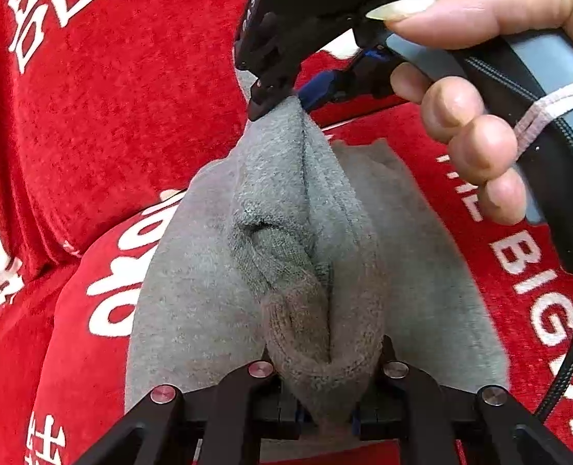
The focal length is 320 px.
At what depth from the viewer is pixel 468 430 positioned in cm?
6.0

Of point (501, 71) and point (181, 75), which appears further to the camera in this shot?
point (181, 75)

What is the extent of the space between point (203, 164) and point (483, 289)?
0.34 m

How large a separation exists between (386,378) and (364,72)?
0.496ft

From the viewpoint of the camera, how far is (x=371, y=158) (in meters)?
0.27

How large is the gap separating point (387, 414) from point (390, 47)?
0.12 meters

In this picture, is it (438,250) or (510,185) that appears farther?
(438,250)

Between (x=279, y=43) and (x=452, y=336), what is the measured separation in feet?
0.53

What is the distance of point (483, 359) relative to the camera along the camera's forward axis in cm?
12.2

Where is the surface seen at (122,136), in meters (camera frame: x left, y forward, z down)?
(0.206, 0.344, -0.115)

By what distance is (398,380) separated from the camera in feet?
0.24

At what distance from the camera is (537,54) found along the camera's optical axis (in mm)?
52

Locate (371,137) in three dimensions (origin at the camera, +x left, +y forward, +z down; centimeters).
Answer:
(-9.5, 34.1, -10.8)

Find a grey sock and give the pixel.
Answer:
(307,244)

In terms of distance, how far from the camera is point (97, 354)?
10.65 inches

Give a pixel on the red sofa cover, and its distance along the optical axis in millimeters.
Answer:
[131,79], 309 millimeters

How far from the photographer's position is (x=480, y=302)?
5.60 inches

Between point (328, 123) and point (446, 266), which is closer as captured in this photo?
point (446, 266)

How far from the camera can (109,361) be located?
25.8 centimetres
